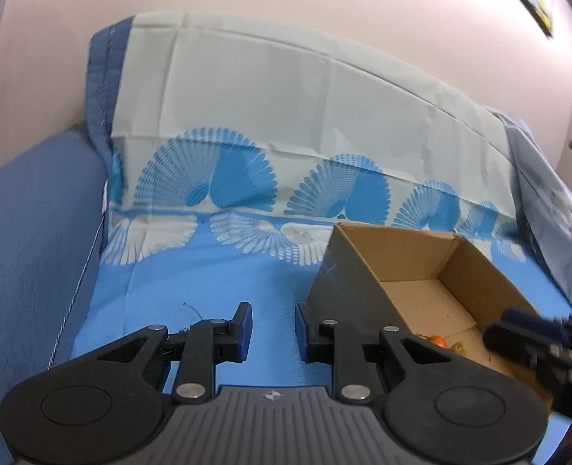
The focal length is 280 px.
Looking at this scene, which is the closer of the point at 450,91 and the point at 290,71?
the point at 290,71

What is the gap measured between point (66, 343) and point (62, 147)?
31.3 centimetres

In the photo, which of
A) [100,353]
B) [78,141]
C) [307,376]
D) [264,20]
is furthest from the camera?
[264,20]

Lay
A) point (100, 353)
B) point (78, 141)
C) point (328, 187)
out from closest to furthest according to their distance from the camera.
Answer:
point (100, 353) < point (78, 141) < point (328, 187)

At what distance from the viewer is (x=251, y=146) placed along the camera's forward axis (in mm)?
512

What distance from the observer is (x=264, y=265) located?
451 mm

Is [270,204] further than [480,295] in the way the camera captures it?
Yes

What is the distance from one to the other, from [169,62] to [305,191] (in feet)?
1.220

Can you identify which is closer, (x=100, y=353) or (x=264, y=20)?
(x=100, y=353)

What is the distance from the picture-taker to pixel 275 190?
0.554m

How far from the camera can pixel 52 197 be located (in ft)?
0.824

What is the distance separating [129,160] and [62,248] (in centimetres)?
23.9

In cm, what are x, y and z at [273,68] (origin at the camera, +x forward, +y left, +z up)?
(47.1, 2.2, 31.4)

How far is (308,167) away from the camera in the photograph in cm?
55.8

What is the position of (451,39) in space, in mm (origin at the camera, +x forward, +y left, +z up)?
(662, -574, 662)

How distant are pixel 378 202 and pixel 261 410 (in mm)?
657

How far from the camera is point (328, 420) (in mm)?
48

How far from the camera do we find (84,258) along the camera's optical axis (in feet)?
1.022

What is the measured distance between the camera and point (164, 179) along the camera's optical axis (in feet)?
1.545

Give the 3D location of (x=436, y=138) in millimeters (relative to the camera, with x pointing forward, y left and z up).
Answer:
(649, -406, 254)

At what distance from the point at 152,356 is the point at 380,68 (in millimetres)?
676

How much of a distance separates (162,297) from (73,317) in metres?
0.126

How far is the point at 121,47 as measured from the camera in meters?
0.367
